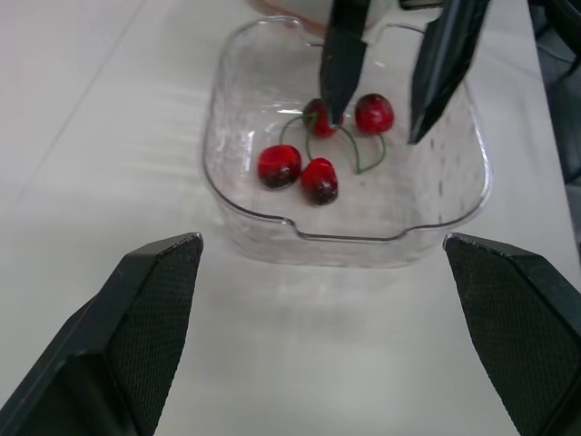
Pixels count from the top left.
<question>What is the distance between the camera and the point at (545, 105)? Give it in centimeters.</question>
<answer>Approx. 32.3 centimeters.</answer>
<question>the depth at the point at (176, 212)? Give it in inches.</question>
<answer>Approx. 9.7 inches.</answer>
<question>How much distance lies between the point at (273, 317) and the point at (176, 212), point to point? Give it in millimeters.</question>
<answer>Approx. 99 millimeters.</answer>
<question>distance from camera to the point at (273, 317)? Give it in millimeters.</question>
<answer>Approx. 218 millimeters.</answer>
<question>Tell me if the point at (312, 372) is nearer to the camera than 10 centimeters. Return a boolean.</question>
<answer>False</answer>
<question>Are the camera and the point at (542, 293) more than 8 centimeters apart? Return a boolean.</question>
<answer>False</answer>
